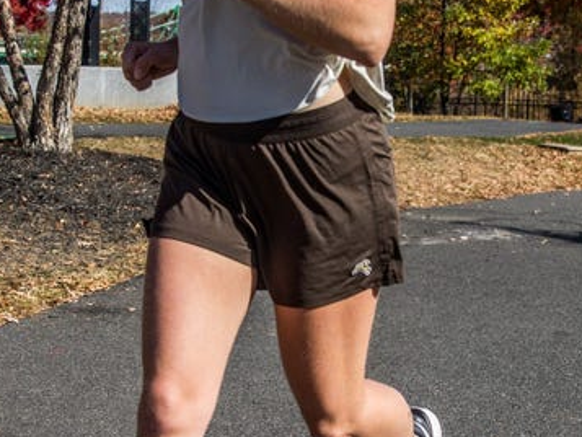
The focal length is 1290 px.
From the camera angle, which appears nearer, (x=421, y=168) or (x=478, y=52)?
(x=421, y=168)

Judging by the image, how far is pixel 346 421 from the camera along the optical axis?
2937 mm

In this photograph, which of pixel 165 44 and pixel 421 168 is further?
pixel 421 168

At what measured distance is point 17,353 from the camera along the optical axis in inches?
233

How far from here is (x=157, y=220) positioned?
267cm

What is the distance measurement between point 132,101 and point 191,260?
22749 mm

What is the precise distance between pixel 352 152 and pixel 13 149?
364 inches

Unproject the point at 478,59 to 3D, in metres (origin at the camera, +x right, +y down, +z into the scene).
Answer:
(5.40, -4.55, 37.59)

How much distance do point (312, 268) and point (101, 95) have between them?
21.9 meters

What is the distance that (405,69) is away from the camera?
3846 cm

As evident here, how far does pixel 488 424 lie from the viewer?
198 inches

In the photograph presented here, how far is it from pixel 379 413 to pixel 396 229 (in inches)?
19.8

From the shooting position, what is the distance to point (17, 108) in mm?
11523

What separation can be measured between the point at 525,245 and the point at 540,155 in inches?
298

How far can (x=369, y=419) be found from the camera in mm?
3031

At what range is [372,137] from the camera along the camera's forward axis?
2720 mm

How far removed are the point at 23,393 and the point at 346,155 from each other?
9.65 feet

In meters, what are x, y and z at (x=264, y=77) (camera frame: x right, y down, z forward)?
(-0.05, -0.28, 2.59)

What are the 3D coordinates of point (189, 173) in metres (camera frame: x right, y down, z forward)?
(-0.21, -0.09, 2.69)

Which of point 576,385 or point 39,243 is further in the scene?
point 39,243

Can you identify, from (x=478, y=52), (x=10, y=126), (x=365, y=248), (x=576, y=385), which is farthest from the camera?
(x=478, y=52)

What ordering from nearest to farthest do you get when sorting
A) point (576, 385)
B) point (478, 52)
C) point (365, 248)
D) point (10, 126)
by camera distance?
point (365, 248)
point (576, 385)
point (10, 126)
point (478, 52)

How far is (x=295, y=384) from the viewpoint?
2.86 m
